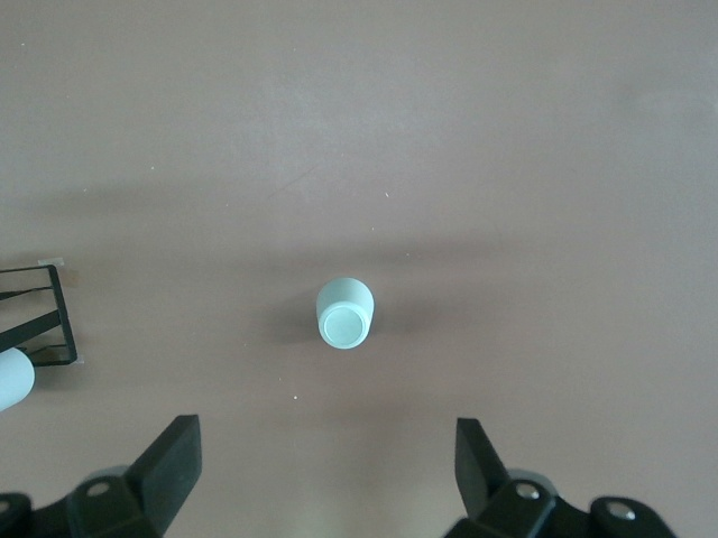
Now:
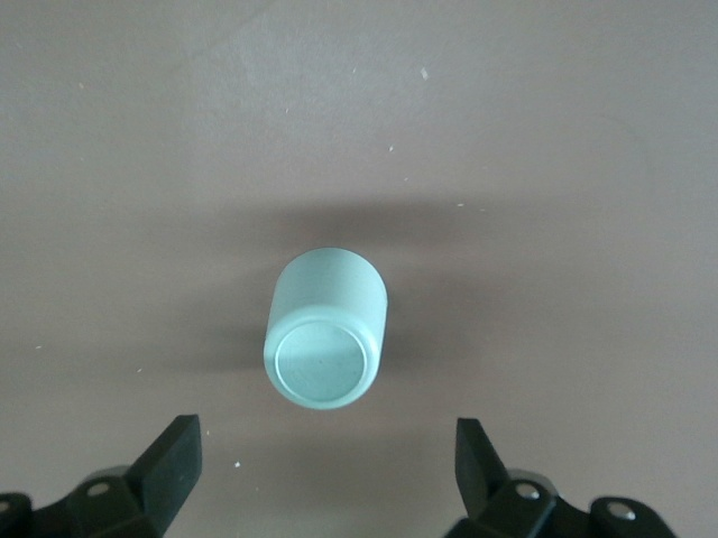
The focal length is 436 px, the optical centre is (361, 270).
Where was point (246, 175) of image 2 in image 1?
[302, 243]
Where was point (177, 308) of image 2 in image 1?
[267, 311]
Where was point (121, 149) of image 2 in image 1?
[243, 233]
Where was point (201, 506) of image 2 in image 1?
[275, 424]
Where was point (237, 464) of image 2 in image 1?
[295, 397]
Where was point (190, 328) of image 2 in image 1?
[273, 321]
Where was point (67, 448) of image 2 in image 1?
[204, 392]
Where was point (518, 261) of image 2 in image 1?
[439, 280]
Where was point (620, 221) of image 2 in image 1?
[488, 258]
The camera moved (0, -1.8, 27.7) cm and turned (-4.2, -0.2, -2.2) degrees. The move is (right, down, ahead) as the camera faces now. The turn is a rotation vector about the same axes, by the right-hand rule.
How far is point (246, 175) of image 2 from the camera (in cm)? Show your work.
In image 1: (302, 243)
Lens distortion: small
With the camera's turn undone = (302, 243) rotated by (4.2, 0.2, 2.2) degrees = (305, 208)
Shift in x = 305 − 246 = 59 px
Pixels from centre = 305 − 361 = -56 px
Depth = (focal length × move right − pixels from centre × move ahead) ÷ shift = (436 × 0 − (-56) × 27.7) ÷ 59 = (0 − (-1551.2)) ÷ 59 = 1551.2 ÷ 59 = 26.3 cm
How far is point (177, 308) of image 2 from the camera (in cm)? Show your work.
In image 1: (267, 311)
Lens distortion: small
With the camera's turn undone = (267, 311) rotated by (4.2, 0.2, 2.2) degrees = (268, 275)
Shift in x = 268 − 177 = 91 px
Pixels from centre = 268 − 361 = -93 px
Depth = (focal length × move right − pixels from centre × move ahead) ÷ shift = (436 × 0 − (-93) × 27.7) ÷ 91 = (0 − (-2576.1)) ÷ 91 = 2576.1 ÷ 91 = 28.3 cm
